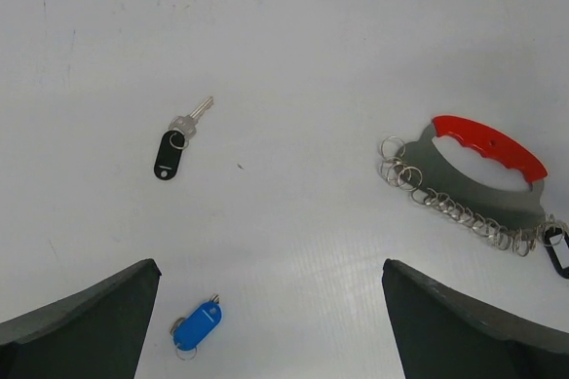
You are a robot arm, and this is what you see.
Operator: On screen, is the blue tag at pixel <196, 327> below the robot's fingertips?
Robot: Yes.
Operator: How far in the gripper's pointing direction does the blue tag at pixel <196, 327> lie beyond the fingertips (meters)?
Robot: 0.053 metres.
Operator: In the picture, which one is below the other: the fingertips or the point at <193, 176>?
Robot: The fingertips.
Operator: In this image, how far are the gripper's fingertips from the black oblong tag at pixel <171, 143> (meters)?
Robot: 0.237 metres.
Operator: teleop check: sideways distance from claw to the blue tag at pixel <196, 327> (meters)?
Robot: Left: 0.063 metres.
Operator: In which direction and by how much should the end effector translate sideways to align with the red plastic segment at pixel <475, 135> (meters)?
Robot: Right: 0.194 metres.
